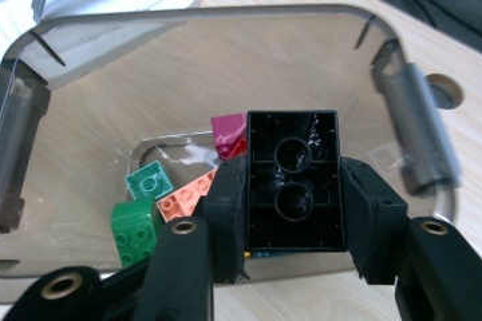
<question>Give me the width of the teal block at <147, 183>, please.
1. 3.1 centimetres
2. 5.6 centimetres</question>
<answer>1</answer>
<question>Which is closer to where the photo was taken from, the bin or the teal block at <147, 183>?
1. the bin
2. the teal block</question>
<answer>2</answer>
